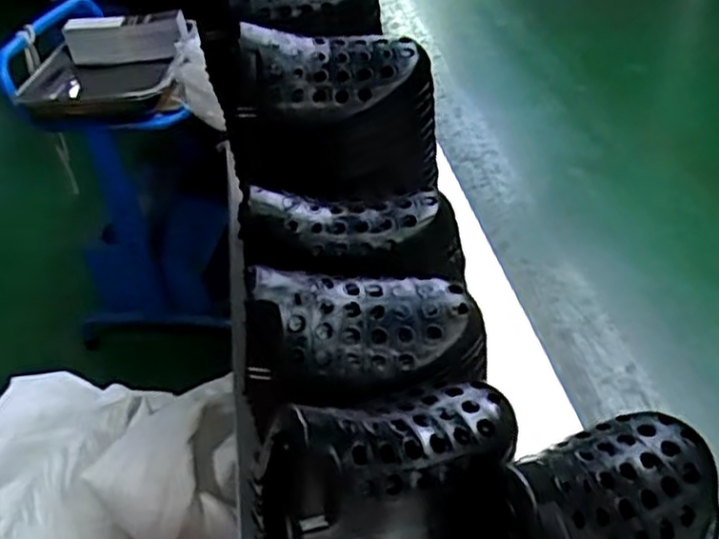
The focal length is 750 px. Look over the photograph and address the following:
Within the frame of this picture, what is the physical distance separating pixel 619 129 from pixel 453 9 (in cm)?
44.7

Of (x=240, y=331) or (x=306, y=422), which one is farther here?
(x=240, y=331)

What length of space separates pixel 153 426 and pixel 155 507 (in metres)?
0.073

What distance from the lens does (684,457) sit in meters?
0.402

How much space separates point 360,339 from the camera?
0.453m

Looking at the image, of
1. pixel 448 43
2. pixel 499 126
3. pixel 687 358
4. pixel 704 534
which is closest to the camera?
pixel 704 534

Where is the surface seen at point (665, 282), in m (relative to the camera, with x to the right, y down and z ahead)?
(0.261, 0.010, 0.648)

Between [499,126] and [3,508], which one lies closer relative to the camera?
[3,508]

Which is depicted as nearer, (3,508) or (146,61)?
(3,508)

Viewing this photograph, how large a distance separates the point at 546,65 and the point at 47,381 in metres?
0.756

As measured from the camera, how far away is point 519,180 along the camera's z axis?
2.624ft

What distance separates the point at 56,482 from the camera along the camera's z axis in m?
0.744

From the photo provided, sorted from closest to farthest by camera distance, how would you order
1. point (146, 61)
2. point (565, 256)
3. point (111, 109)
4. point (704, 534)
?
1. point (704, 534)
2. point (565, 256)
3. point (111, 109)
4. point (146, 61)

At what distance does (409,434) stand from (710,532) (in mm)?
168

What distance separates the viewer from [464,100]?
94.0cm

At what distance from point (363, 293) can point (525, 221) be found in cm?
32.9

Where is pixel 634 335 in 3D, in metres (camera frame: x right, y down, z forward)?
(0.219, 0.052, 0.605)

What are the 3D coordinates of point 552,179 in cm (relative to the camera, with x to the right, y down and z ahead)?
(20.6, -9.7, 79.8)

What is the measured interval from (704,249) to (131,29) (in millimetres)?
1136

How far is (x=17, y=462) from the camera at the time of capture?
80.2cm

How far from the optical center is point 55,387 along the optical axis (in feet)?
2.817

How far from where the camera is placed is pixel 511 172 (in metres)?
0.810

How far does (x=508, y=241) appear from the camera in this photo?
0.721m
